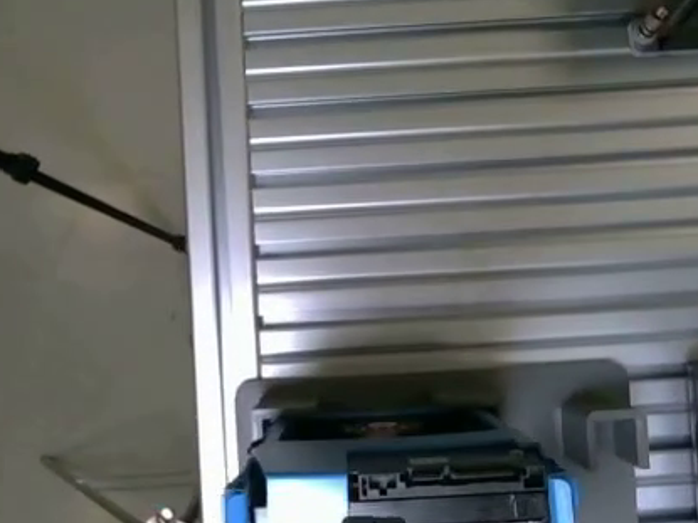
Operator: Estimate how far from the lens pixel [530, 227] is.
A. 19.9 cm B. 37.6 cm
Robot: B
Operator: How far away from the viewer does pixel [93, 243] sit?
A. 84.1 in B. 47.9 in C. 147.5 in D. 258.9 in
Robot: B
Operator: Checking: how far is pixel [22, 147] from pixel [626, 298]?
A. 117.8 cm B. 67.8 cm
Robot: A
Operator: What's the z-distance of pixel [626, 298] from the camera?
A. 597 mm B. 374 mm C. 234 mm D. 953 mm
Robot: B
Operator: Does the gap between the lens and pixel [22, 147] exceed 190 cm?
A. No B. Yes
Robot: A
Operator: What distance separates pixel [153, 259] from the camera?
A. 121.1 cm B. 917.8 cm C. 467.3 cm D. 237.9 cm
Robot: A
